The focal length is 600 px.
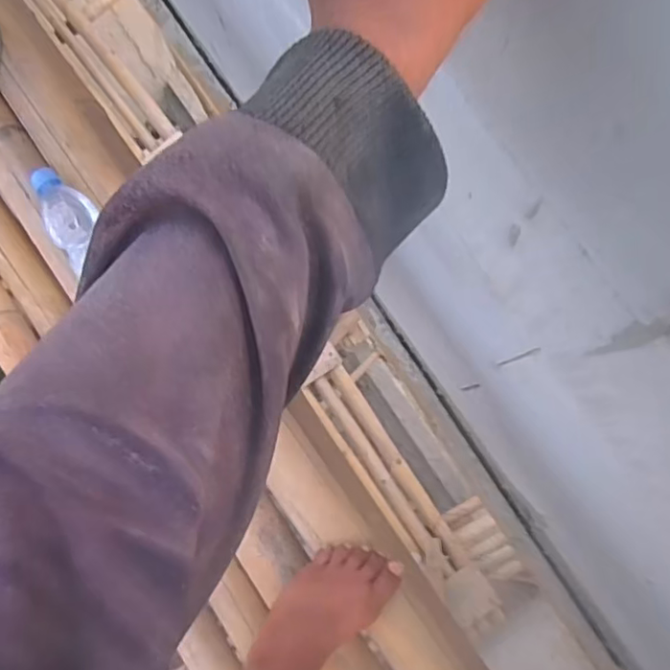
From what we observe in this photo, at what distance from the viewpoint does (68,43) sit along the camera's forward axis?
98.33 inches

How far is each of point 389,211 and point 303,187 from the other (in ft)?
0.154

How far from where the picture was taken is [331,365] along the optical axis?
2167mm

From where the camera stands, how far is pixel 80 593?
128 millimetres

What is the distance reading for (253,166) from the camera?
0.168m

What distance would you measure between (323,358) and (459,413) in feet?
3.023

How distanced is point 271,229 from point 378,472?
2.080m

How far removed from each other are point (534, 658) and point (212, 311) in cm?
223.4

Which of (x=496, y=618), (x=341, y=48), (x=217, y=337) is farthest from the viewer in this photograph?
(x=496, y=618)

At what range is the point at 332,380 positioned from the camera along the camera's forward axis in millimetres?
2212

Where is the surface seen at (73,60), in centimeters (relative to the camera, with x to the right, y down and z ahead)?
(-110.9, -113.8, 253.7)

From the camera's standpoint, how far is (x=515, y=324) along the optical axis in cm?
60.2

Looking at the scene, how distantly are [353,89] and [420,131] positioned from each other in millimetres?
27

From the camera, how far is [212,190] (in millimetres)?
170

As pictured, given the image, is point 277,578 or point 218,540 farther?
point 277,578

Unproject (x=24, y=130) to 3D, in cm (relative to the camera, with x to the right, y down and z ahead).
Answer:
(-42.5, -27.5, 80.6)

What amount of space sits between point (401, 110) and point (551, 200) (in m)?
0.228

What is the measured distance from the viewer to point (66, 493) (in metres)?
0.135

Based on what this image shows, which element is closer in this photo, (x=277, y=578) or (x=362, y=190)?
(x=362, y=190)

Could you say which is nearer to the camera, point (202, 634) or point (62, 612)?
point (62, 612)

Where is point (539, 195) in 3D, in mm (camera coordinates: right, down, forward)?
(125, -86, 402)

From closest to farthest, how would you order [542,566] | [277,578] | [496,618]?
[277,578]
[542,566]
[496,618]

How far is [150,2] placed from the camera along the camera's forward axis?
1530 mm
